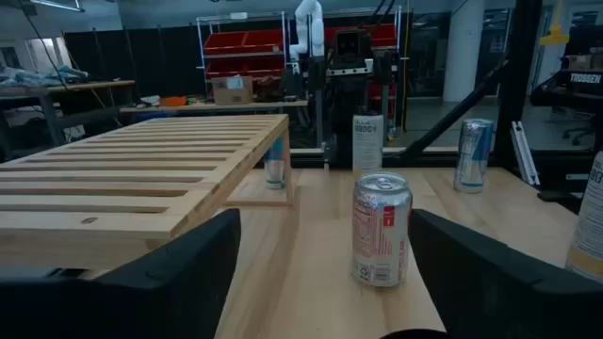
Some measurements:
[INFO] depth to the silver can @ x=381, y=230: 0.32 metres.
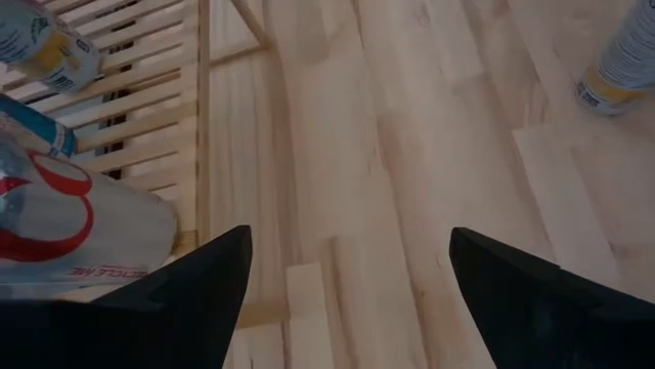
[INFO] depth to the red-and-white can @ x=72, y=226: 0.15 metres.
